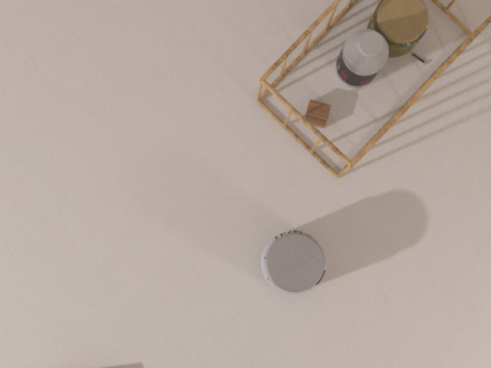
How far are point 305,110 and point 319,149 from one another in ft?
0.188

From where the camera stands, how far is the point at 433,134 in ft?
5.125

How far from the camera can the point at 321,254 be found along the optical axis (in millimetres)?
1443

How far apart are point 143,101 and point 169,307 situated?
0.284m

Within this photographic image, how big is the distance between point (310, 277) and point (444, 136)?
0.957 feet

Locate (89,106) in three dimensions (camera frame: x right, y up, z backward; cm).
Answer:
(-21.4, 10.6, -155.9)

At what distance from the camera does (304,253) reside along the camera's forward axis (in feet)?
4.735

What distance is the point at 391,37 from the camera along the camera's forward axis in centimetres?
146.7

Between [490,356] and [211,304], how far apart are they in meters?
0.386

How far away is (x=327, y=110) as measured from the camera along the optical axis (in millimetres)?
1533

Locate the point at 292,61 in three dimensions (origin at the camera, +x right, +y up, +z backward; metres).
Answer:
(0.065, 0.168, -1.563)

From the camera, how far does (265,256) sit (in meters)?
1.460

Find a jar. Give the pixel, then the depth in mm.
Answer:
[400,24], 1468 mm

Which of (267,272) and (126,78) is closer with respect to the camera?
(267,272)

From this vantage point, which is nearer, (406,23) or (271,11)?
(406,23)

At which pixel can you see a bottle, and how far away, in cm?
[361,58], 142.4 cm

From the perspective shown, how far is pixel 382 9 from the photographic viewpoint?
1.469 meters

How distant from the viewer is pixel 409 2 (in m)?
1.470
